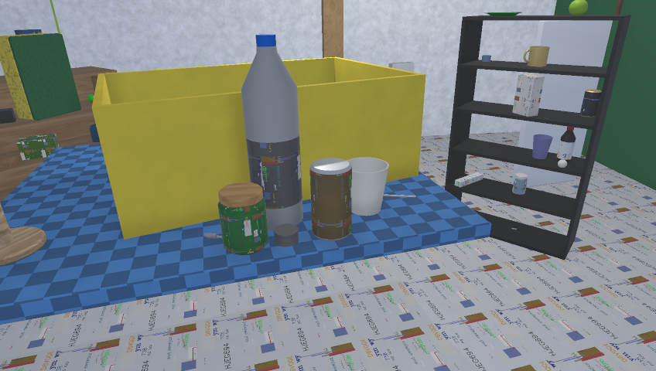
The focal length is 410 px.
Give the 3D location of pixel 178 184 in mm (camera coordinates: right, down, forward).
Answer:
(-251, -2, 691)

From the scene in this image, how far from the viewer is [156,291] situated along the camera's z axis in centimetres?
58.7

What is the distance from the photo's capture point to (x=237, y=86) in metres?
1.06

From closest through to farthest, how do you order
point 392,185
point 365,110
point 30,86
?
1. point 30,86
2. point 365,110
3. point 392,185

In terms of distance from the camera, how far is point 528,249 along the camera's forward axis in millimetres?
2174

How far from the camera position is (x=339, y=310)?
1.76 metres

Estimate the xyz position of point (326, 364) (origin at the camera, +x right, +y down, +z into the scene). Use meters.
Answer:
(-0.007, 0.648, 1.493)

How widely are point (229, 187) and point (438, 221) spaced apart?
0.36 m

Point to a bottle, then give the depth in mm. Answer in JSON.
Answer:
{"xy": [273, 134], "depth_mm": 638}

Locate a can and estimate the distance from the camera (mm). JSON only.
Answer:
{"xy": [331, 198], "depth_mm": 633}

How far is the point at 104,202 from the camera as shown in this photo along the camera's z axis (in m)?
0.82

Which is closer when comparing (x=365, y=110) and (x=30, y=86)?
(x=30, y=86)

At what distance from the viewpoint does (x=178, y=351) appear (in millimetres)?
1563

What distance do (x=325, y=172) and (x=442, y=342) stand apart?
4.032ft

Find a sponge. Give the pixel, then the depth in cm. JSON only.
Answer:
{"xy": [39, 75], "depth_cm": 58.5}

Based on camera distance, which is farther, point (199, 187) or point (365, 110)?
point (365, 110)

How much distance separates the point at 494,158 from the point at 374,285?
3.008ft

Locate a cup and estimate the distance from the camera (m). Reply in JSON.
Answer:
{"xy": [367, 185], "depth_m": 0.712}

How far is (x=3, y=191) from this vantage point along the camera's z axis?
2057 millimetres

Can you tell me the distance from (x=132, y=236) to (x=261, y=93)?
12.88 inches

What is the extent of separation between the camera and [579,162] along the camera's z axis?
2036 millimetres
